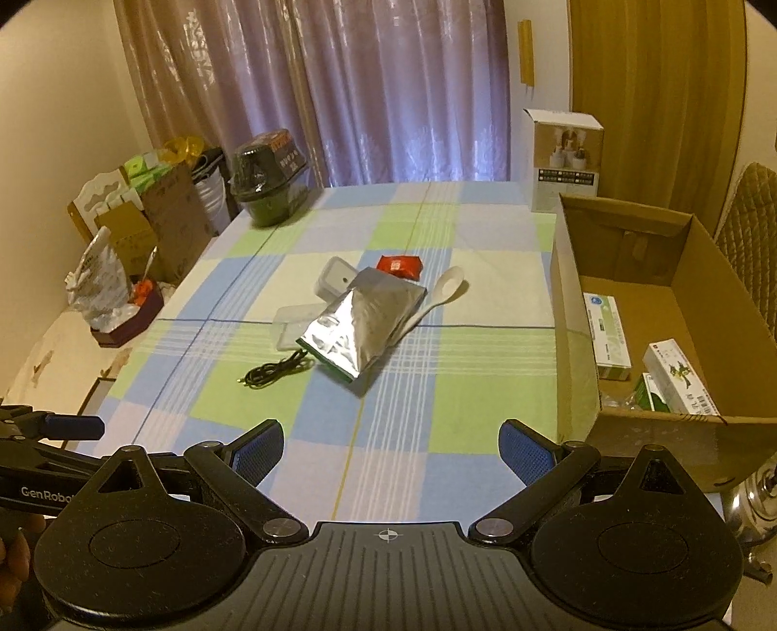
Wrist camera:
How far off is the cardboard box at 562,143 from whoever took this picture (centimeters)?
51.7 cm
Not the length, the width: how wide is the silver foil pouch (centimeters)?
7.7 cm
